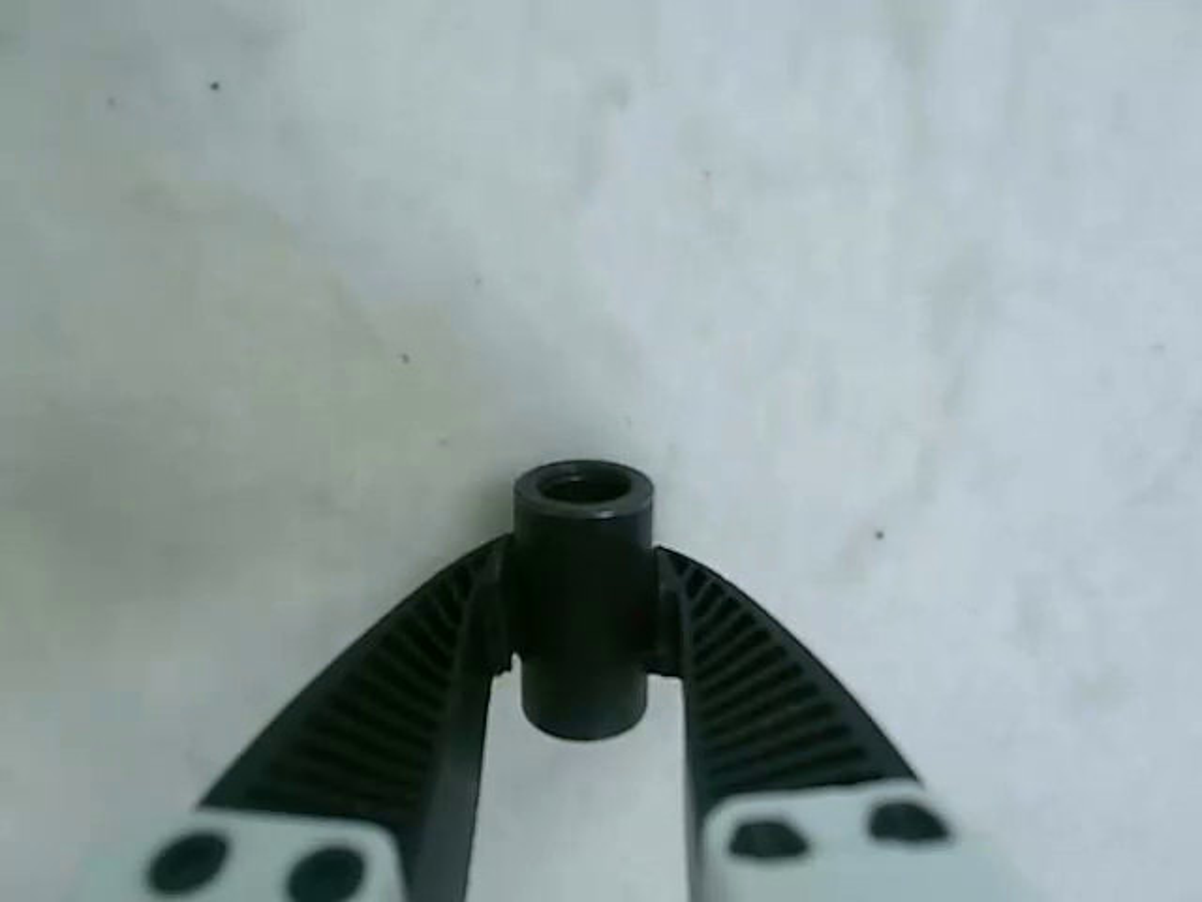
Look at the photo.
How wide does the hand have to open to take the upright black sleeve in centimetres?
2.2 cm.
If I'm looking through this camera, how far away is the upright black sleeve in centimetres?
11.5 cm.
